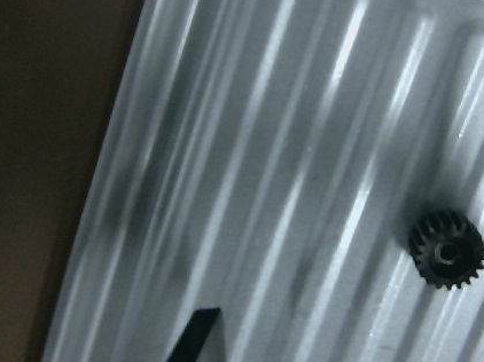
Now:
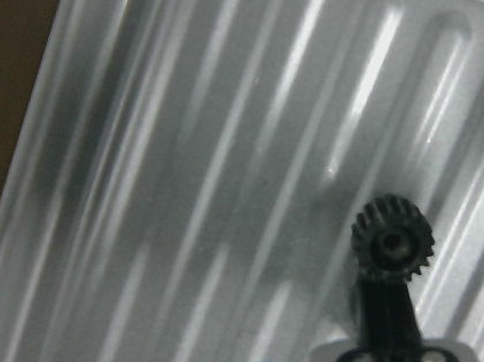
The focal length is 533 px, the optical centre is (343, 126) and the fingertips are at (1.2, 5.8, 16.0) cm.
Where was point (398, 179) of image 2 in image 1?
[434, 171]
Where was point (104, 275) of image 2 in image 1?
[174, 265]
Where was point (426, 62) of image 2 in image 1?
[456, 65]
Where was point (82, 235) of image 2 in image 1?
[153, 230]
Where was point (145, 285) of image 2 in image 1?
[209, 274]
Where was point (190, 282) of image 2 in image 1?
[250, 270]
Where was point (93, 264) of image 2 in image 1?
[163, 255]
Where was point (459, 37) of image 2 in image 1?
out of view
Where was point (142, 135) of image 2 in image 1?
[206, 140]
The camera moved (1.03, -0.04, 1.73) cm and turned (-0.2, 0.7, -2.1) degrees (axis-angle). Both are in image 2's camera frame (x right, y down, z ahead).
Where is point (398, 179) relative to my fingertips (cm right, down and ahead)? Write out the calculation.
In image 1: (434, 171)
Lens distortion: small
Corrected for the turn = (434, 171) rotated by (0.2, -0.7, 2.1) degrees = (426, 172)
Disparity in x = 426 - 398 = 28 px
Pixels from centre = 426 - 343 = 83 px
Depth = (focal length × move right - pixels from centre × move ahead) / disparity = (533 × 1.03 - 83 × 1.73) / 28 = (548.99 - 143.59) / 28 = 405.4 / 28 = 14.5 cm
Right of the camera = (x - centre x) × depth / focal length = (398 - 343) × 14.5 / 533 = 1.5 cm
Down from the camera = (y - centre y) × depth / focal length = (179 - 126) × 14.5 / 533 = 1.4 cm
Offset = (right, down, depth) - fingertips = (1.5, 1.4, 14.5) - (1.2, 5.8, 16.0) = (0.3, -4.4, -1.5) cm
Would closing now pinch that exact spot? no
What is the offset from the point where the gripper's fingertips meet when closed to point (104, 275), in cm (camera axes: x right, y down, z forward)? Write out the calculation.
In image 1: (174, 265)
Lens distortion: small
Corrected for the turn = (174, 265) rotated by (0.2, -0.7, 2.1) degrees = (162, 257)
Disparity in x = 162 - 104 = 58 px
Pixels from centre = 162 - 343 = -181 px
Depth = (focal length × move right - pixels from centre × move ahead) / disparity = (533 × 1.03 - (-181) × 1.73) / 58 = (548.99 - (-313.13)) / 58 = 862.12 / 58 = 14.9 cm
Right of the camera = (x - centre x) × depth / focal length = (104 - 343) × 14.9 / 533 = -6.7 cm
Down from the camera = (y - centre y) × depth / focal length = (275 - 126) × 14.9 / 533 = 4.2 cm
Offset = (right, down, depth) - fingertips = (-6.7, 4.2, 14.9) - (1.2, 5.8, 16.0) = (-7.9, -1.6, -1.1) cm
Would closing now pinch that exact spot? no
